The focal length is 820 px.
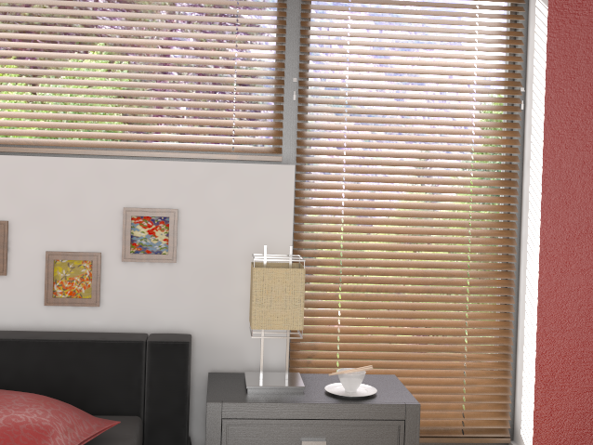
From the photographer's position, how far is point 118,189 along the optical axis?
3046 mm

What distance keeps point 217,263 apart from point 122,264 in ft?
1.16

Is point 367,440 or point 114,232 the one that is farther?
point 114,232

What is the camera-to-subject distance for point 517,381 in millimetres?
3533

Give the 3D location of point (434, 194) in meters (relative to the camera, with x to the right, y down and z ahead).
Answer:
(0.59, -0.12, 3.50)

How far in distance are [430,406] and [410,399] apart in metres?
0.74

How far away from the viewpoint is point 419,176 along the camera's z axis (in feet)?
11.5

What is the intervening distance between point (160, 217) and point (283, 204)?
1.51 feet

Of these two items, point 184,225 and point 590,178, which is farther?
point 590,178

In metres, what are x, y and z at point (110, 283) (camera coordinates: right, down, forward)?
(-0.69, 0.23, 3.06)

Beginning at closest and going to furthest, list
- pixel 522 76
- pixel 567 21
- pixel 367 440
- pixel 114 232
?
pixel 367 440 → pixel 114 232 → pixel 567 21 → pixel 522 76

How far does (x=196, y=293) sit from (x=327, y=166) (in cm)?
77

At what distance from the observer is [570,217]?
3.32m

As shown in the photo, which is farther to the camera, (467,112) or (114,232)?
(467,112)

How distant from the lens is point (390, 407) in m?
2.73

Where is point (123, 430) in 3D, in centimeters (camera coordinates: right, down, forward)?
(-57, 68, 272)

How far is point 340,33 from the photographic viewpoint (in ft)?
11.0

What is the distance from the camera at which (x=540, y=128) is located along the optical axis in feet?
10.9

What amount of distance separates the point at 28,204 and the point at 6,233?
0.13 meters

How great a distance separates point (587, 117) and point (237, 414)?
182cm

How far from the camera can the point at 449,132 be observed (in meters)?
3.43

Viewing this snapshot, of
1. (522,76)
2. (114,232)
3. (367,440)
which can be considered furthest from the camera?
(522,76)

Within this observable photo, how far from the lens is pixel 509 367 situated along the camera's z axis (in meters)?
3.51
